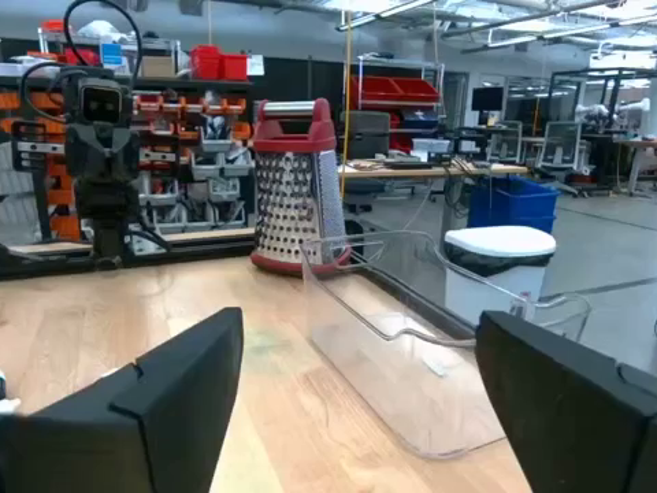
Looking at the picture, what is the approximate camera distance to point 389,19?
17.239 ft

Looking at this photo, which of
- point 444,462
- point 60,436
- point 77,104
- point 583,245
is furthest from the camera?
point 583,245

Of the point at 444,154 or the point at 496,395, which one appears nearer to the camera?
the point at 496,395

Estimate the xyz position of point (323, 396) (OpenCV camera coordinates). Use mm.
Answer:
(-5, 136, 401)

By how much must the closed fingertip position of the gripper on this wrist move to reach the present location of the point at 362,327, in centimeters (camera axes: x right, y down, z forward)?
(2.1, 5.0, 26.7)

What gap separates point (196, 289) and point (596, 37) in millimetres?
6585

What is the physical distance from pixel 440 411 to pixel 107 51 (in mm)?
2282

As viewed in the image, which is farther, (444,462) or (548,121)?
(548,121)

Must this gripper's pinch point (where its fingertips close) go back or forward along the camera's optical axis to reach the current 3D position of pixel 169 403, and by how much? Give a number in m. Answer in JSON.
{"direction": "back", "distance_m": 0.044}

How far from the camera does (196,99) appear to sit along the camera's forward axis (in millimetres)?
2156

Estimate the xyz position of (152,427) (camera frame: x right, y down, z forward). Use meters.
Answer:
(-0.024, 0.025, 0.060)

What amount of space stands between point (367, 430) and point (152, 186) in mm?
2124

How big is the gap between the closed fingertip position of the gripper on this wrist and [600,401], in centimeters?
5.5

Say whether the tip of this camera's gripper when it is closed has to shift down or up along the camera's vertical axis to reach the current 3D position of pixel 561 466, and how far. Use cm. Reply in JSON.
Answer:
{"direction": "down", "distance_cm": 1.8}

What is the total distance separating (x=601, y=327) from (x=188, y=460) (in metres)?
2.86

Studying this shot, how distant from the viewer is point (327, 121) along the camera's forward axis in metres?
0.64

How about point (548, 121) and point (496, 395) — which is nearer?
point (496, 395)

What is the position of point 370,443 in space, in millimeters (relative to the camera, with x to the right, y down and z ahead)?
(32, 154, 346)

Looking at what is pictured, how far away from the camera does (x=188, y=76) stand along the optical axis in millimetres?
2170

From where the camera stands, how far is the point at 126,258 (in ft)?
2.28

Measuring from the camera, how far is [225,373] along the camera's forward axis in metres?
0.09

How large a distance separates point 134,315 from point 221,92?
190.0cm

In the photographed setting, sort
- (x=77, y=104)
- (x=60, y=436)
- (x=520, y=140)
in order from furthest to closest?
(x=520, y=140), (x=77, y=104), (x=60, y=436)

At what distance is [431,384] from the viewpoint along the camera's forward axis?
0.33 metres

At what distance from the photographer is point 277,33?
15.818 feet

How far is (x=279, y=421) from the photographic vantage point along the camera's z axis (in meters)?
0.37

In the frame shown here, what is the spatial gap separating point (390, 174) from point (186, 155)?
1.13 meters
